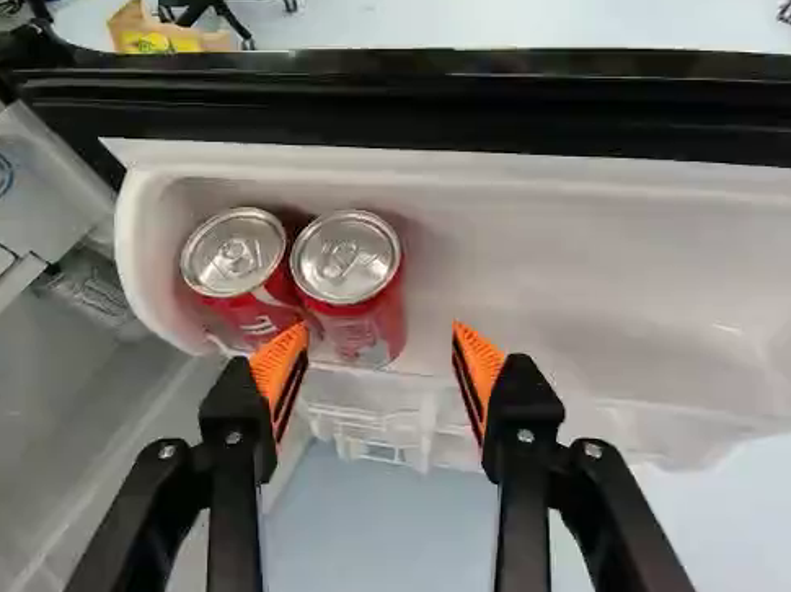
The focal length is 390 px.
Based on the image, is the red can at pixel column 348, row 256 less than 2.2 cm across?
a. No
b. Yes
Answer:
a
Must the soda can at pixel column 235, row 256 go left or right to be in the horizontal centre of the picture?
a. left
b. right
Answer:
b
